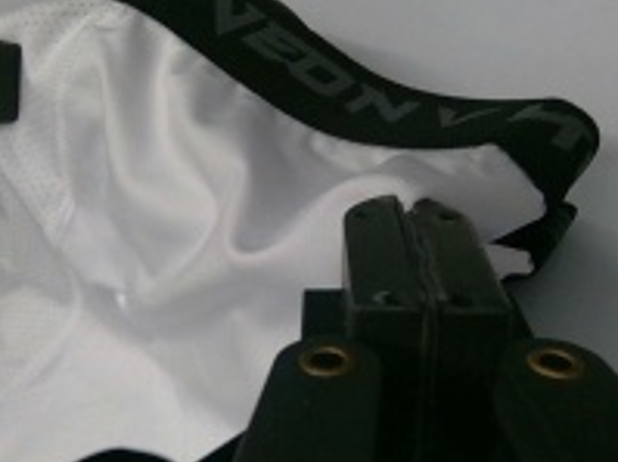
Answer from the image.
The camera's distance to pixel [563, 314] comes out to 0.166 m.
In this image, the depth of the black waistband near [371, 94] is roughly 0.174 m.
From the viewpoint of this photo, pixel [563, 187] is 0.158 m away.
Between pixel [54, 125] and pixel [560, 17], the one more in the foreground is pixel [54, 125].
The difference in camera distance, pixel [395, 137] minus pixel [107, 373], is -0.057 m.
